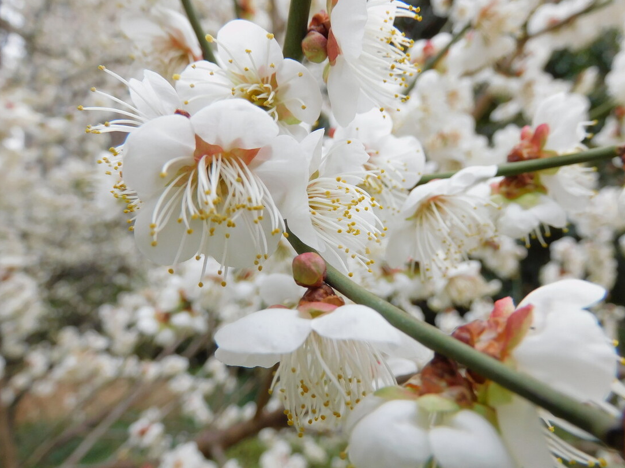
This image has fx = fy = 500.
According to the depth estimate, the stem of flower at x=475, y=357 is 58mm from the camera.
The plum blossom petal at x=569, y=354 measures 12mm across.
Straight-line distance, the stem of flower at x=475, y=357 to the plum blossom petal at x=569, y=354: 11mm.
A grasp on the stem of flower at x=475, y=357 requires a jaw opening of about 2mm.
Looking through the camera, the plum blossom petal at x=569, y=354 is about 58mm away.
